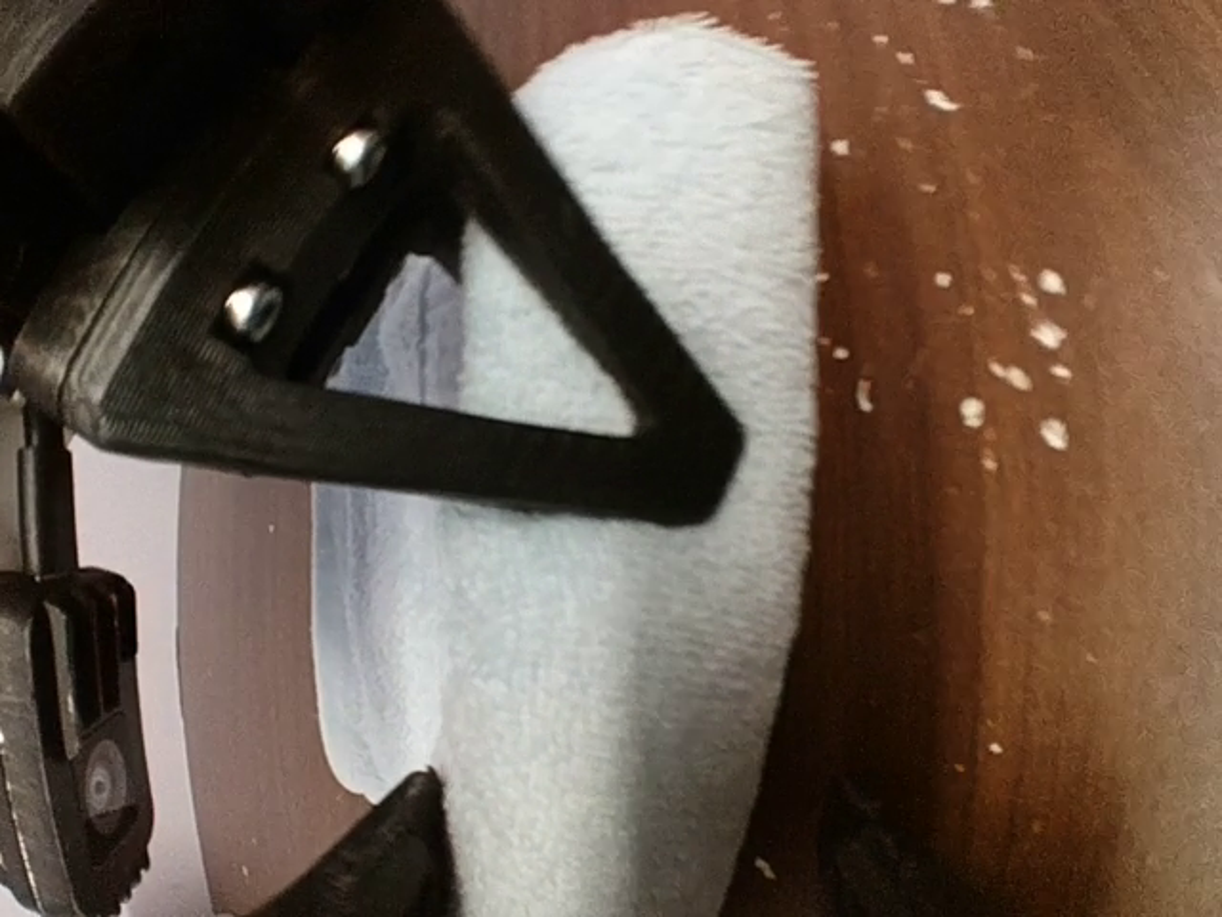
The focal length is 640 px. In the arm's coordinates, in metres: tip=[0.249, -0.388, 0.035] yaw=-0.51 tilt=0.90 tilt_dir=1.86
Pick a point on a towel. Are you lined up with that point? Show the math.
Towel: pixel (583, 669)
Where the gripper would land if lowered vertically: (633, 811)
Offset right in the image ≈ 0.007 m (measured in the arm's xy plane; from this camera angle, the point appears left of the landing spot)
Offset up in the image ≈ 0.027 m
Image right, in the arm's axes = (cos(yaw), sin(yaw)) = (cos(-0.51), sin(-0.51)) = (0.873, -0.488)
Image up, in the arm's axes = (-sin(yaw), cos(yaw)) = (0.488, 0.873)
Move = offset right × image right + offset up × image up = 0.007 × (0.873, -0.488) + 0.027 × (0.488, 0.873) = (0.019, 0.020) m
New position = tip + move = (0.249, -0.388) + (0.019, 0.020) = (0.268, -0.368) m
Length of the move = √(0.019² + 0.020²) = 0.028 m
Lined up (within 0.02 m)? 0.028 ≥ 0.02, so no
